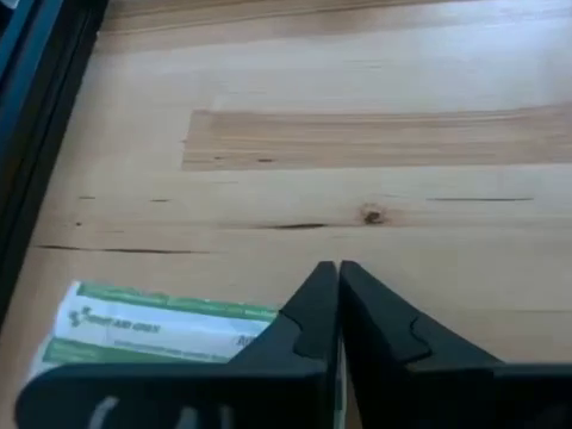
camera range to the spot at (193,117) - 145 millimeters
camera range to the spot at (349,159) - 125 millimeters
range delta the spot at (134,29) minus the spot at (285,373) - 130 millimeters
